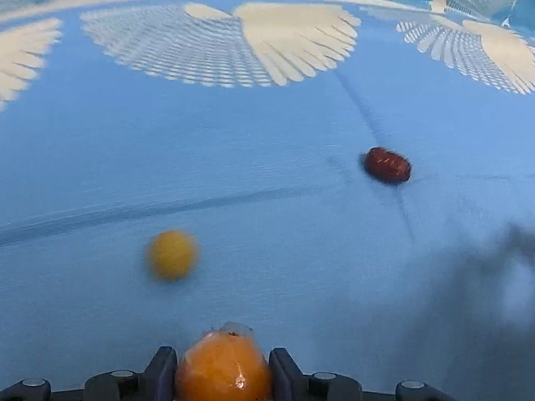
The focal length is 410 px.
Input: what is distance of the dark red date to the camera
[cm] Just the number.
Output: 25.1
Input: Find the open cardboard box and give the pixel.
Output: No open cardboard box in view.
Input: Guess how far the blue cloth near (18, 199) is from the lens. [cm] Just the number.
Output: 24.1
